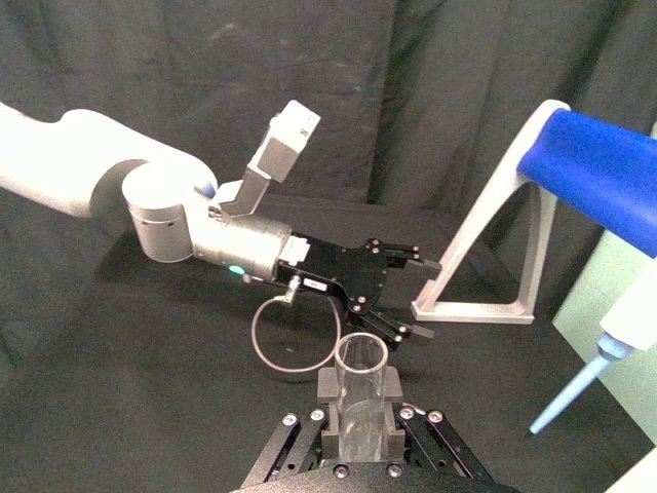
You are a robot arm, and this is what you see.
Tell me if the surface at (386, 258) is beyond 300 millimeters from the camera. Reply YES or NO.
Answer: YES
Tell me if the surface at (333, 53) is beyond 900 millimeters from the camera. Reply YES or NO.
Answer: NO
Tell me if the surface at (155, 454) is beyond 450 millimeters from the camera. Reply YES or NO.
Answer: NO
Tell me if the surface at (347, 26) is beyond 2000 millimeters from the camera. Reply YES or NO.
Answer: NO
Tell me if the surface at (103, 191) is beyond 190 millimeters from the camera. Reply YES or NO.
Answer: YES
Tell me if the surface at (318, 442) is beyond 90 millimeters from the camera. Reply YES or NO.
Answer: YES
